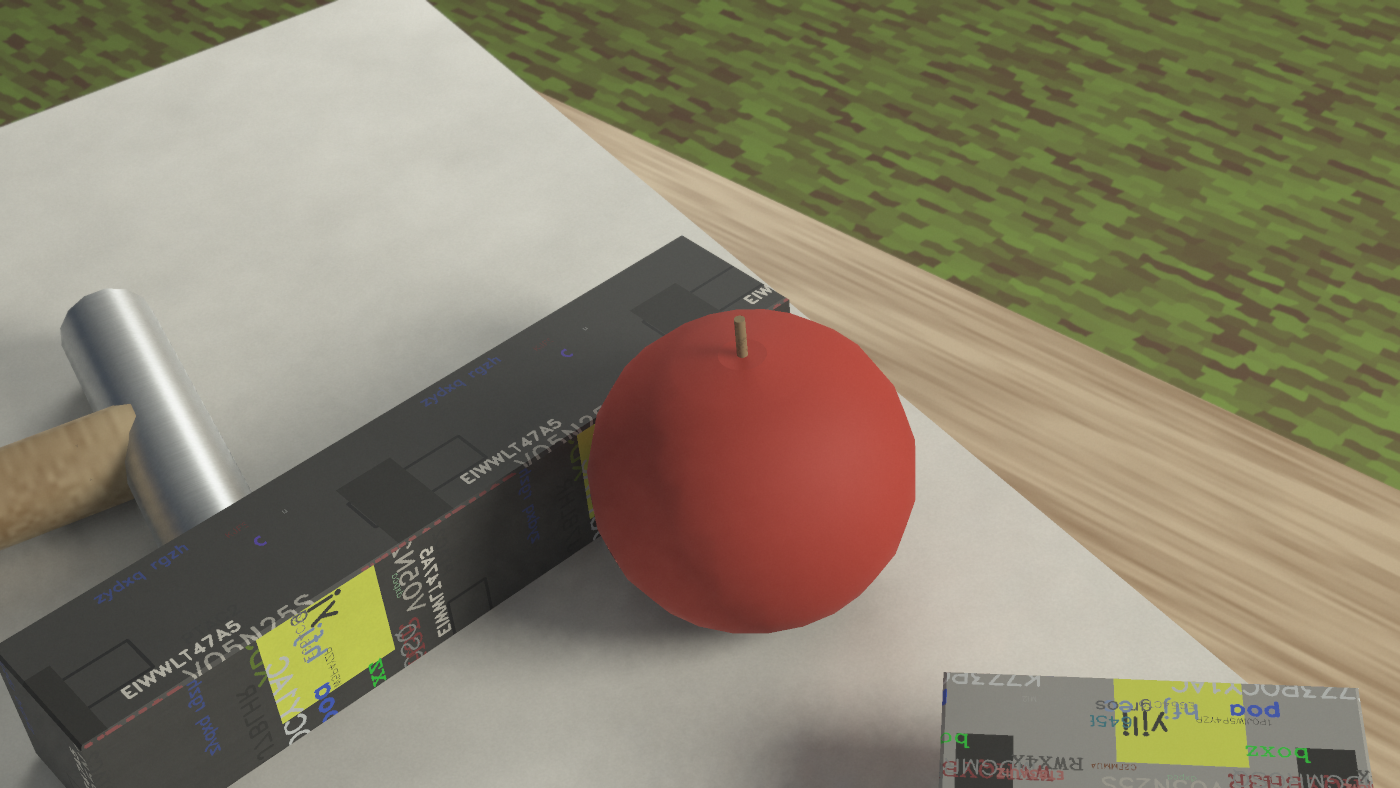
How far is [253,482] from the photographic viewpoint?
553 mm

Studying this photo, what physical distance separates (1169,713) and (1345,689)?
38 mm

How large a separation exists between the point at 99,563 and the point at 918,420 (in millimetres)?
218

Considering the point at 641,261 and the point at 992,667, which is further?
the point at 641,261

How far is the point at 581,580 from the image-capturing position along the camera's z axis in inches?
20.31

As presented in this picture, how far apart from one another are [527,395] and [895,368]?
0.11 metres

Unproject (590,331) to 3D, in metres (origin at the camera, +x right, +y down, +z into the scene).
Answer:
(-0.028, -0.016, 0.530)

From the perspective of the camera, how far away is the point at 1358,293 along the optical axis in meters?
1.58

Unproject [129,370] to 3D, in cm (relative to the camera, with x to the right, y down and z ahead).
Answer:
(-15.2, -0.6, 55.1)

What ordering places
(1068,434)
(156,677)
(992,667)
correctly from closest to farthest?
(156,677) < (992,667) < (1068,434)

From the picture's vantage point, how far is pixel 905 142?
178.0 centimetres

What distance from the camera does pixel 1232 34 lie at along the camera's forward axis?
187.0cm

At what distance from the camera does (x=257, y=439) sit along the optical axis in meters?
0.57

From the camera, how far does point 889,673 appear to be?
48.5 centimetres

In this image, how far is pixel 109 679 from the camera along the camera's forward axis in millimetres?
451

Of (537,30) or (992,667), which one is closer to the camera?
(992,667)

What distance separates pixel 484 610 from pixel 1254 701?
0.607 feet
